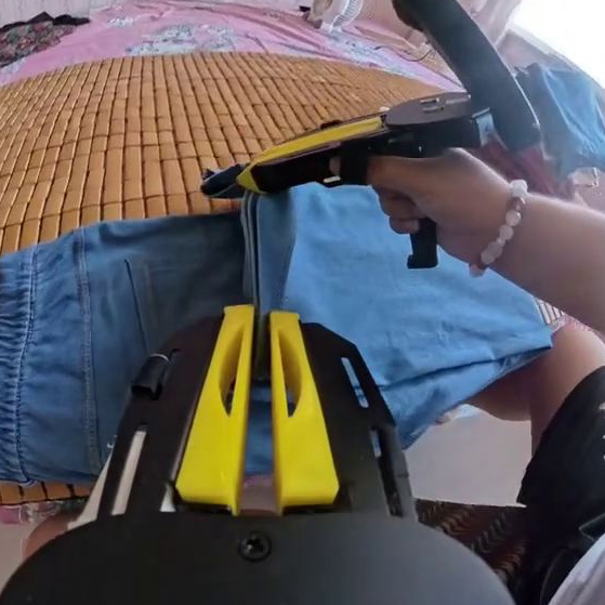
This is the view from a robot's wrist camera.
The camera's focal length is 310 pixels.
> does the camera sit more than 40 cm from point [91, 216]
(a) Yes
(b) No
b
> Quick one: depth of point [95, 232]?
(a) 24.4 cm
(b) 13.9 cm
a
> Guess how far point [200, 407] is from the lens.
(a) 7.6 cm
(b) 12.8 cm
a
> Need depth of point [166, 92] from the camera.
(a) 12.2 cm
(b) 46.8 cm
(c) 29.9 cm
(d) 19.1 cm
b
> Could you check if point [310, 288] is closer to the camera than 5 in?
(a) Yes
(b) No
b
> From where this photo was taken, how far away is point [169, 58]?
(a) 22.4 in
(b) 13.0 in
a
